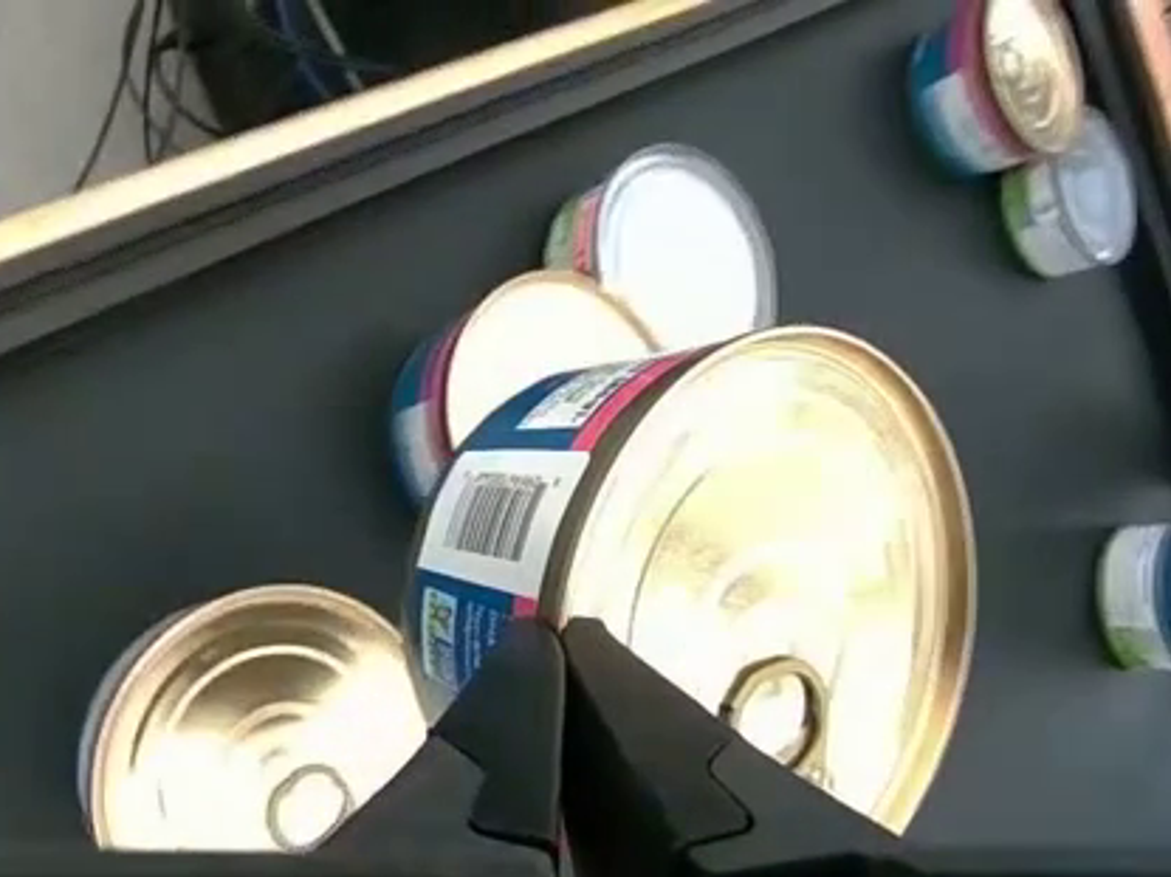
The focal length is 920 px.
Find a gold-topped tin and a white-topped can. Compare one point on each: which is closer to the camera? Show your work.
Gold-topped tin: at (706, 494), depth ≈ 12.4 cm
White-topped can: at (658, 229), depth ≈ 31.4 cm
Depths: 12.4 < 31.4
Closer: gold-topped tin
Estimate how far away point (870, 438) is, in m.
0.14
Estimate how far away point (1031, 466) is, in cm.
49.5
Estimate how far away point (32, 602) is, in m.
0.23
